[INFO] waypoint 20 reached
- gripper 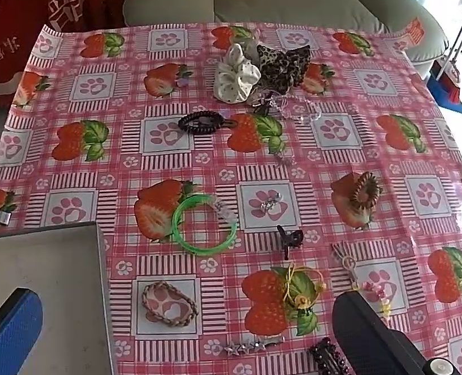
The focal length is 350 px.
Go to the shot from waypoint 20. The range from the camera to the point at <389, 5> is 36.5 inches.
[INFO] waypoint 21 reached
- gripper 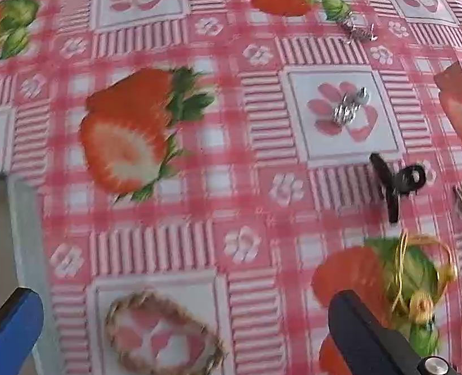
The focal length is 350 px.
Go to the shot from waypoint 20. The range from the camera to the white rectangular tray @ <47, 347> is 12.2 inches.
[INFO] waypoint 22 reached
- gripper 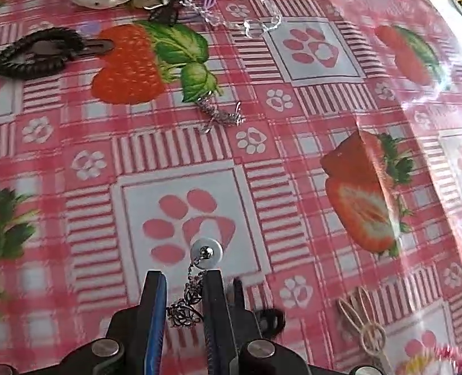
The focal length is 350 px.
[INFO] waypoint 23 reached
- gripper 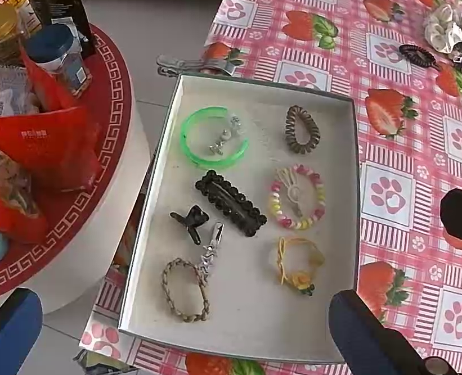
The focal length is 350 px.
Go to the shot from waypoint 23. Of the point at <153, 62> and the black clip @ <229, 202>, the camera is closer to the black clip @ <229, 202>.
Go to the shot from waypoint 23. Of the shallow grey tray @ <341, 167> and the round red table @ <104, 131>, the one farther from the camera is the round red table.
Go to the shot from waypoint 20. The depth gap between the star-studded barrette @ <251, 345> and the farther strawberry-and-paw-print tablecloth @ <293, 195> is 4.4 inches.
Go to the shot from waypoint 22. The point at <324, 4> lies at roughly 11.3 inches from the camera.
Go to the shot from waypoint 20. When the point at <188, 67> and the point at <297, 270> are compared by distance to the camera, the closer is the point at <297, 270>.
